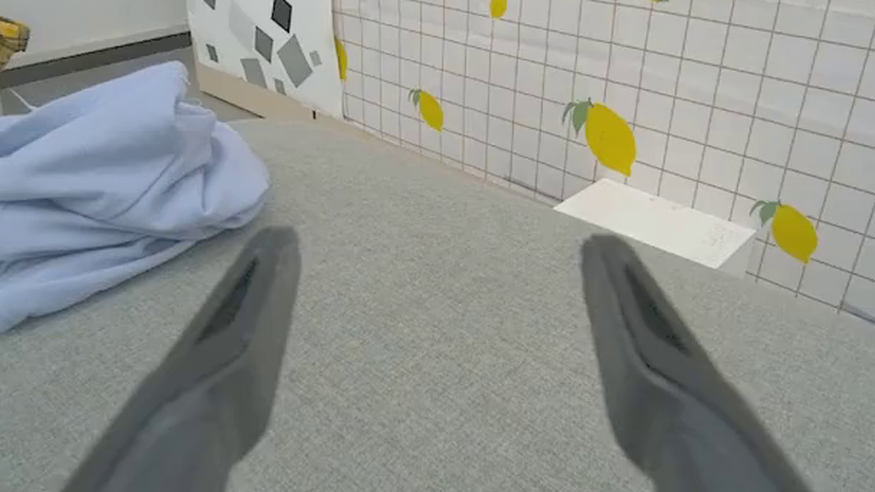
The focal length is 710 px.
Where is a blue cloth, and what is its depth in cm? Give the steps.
Position in the image: (108, 176)
Edge pixels: (60, 100), (128, 278)
Size in pixels = √((128 − 60)² + (278 − 100)²) = 191 px
Physical size ≈ 9.9 cm
Depth = focal length × physical size ÷ size in pixels = 710 × 9.9 ÷ 191 = 36.8 cm
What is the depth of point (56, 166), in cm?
34.5
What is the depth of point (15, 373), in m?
0.320
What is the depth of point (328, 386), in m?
0.306
